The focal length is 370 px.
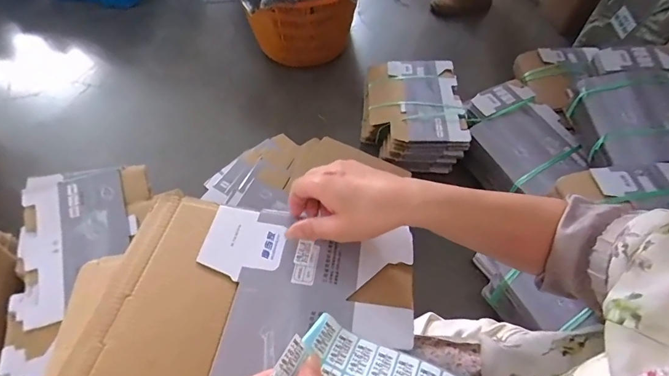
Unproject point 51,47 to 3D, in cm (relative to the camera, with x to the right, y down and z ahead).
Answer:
(-132.0, -66.2, 181.0)

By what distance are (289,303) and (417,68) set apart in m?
0.95

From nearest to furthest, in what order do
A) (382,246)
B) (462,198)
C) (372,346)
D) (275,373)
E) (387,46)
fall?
(275,373) → (372,346) → (462,198) → (382,246) → (387,46)

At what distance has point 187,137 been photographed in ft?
5.19

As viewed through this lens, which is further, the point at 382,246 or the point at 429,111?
the point at 429,111

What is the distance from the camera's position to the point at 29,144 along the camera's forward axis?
1306 mm

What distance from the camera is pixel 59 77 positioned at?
188.8cm

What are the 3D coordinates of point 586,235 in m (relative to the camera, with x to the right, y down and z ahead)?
(0.232, 0.044, 0.333)

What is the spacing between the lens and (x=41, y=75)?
1.86 meters

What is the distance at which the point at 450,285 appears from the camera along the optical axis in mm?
915

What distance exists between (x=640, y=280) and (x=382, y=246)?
211 millimetres

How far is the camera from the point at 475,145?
971mm

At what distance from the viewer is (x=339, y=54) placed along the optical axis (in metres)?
1.29

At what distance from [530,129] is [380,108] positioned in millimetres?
414

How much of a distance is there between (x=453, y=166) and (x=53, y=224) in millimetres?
910

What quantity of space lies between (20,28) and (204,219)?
200.7 centimetres

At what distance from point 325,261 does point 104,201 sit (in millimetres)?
559

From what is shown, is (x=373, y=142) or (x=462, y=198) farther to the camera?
(x=373, y=142)

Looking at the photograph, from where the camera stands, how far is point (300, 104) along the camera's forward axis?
4.848 ft

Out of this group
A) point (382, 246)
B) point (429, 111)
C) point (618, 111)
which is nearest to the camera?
point (382, 246)

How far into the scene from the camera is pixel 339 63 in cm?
132.7

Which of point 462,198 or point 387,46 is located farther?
point 387,46

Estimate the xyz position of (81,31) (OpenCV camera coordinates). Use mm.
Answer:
(-1141, -710, 1742)
